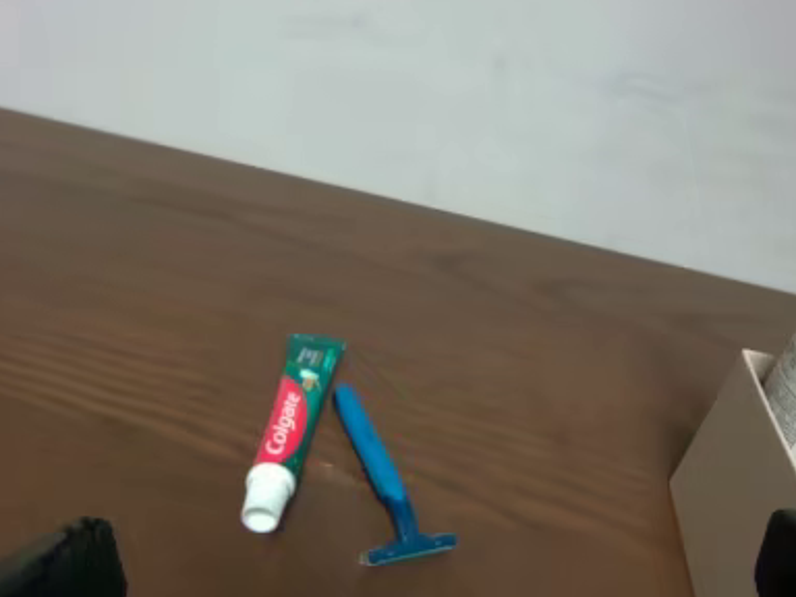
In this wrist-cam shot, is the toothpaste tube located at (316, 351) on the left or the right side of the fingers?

The toothpaste tube located at (316, 351)? left.

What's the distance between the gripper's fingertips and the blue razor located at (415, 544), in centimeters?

Distance is 20.9cm.

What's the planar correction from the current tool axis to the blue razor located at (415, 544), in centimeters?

Move 0.4cm left and 14.8cm down.

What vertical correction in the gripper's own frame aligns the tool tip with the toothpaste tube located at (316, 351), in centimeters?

You'd move 11.9cm down.

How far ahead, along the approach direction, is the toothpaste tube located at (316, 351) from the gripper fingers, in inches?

Roughly 10.5in.

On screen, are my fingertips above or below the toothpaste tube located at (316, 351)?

The fingertips appear below the toothpaste tube located at (316, 351) in the picture.

